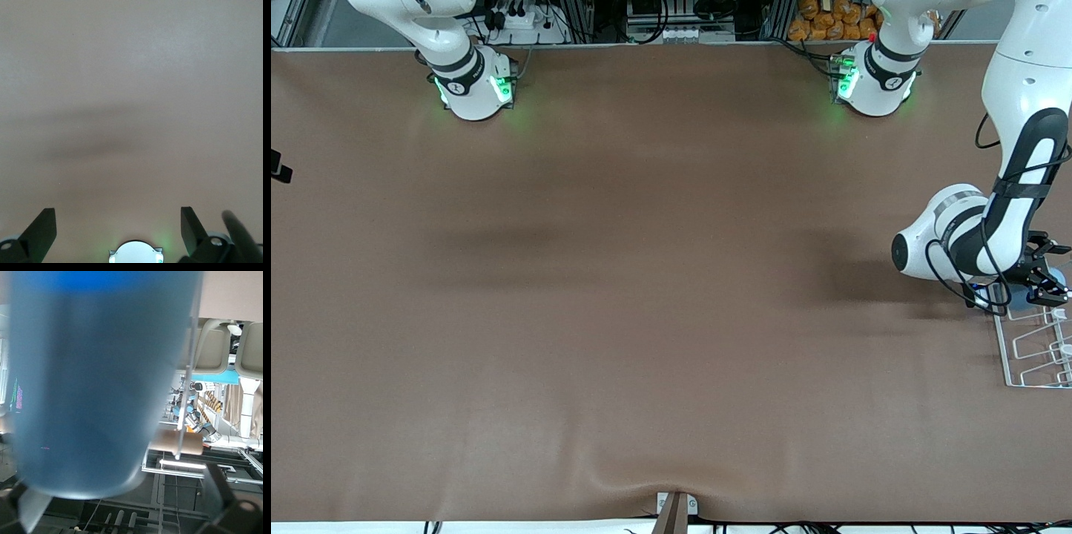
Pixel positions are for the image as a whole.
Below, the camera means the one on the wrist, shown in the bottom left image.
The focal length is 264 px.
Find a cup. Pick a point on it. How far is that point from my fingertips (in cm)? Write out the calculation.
Where the fingertips would meet: pixel (128, 477), depth ≈ 16.4 cm
Cup: pixel (103, 361), depth ≈ 8.7 cm
Ahead = object depth - fingertip depth = 8.7 - 16.4 = -7.7 cm
Right of the fingertips ≈ -0.4 cm
Down from the fingertips ≈ -6.8 cm
Distance = √(ahead² + right² + down²) = √((-7.7)² + (-0.4)² + (-6.8)²) = 10.3 cm
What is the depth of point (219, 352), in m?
1.353
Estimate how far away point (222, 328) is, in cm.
137.0
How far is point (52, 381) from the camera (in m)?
0.088
